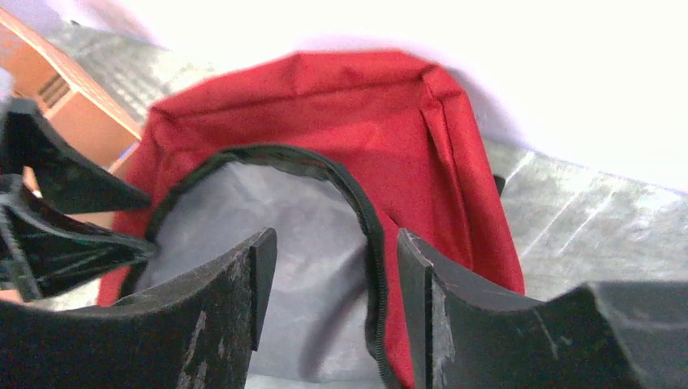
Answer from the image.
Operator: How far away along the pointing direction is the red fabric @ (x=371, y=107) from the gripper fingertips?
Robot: I'd say 5.9 in.
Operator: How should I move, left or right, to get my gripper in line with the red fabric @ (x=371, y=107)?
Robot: From what I can see, right.
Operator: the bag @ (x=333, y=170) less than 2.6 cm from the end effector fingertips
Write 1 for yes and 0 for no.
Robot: 0
